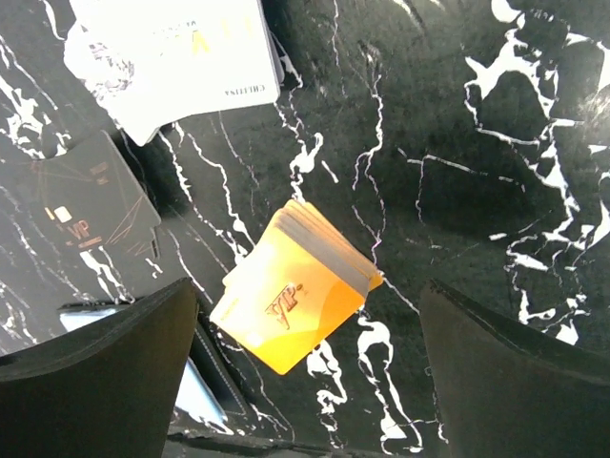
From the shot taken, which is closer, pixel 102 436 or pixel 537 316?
pixel 102 436

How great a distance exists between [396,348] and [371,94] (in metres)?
0.13

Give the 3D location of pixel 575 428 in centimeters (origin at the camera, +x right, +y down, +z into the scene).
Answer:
(4.0, 3.0, 6.0)

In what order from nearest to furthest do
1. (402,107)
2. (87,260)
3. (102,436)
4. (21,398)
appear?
(21,398)
(102,436)
(402,107)
(87,260)

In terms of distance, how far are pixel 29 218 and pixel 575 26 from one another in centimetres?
33.5

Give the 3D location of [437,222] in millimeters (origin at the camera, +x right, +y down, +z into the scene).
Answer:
(56, -3, 173)

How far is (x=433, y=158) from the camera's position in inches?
6.32

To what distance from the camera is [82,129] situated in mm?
232

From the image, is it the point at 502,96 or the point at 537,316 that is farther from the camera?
the point at 537,316

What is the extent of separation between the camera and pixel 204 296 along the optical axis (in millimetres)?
261

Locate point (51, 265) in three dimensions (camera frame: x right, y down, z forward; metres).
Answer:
(-0.195, 0.028, 0.319)

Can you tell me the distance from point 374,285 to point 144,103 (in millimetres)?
134

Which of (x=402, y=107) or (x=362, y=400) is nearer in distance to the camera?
(x=402, y=107)

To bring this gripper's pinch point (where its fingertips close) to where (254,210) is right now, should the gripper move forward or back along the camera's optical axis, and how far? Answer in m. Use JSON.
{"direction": "forward", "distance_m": 0.061}

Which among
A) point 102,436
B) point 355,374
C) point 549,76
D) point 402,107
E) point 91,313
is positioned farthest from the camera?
point 91,313

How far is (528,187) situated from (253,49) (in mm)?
113

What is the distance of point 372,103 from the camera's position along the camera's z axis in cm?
16.0

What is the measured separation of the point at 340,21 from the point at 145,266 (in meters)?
0.20

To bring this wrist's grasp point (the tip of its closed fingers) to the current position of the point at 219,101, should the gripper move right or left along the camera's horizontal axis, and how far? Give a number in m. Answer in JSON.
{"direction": "left", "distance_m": 0.035}

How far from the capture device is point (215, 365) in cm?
28.2

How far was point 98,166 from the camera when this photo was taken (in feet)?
0.71

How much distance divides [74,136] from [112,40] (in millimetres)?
88

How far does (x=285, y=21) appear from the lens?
158mm

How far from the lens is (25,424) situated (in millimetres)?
60

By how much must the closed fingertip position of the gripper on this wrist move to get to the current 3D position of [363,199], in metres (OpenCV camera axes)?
(0.025, -0.033, 0.033)

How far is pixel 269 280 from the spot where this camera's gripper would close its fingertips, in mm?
56

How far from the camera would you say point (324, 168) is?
0.18 meters
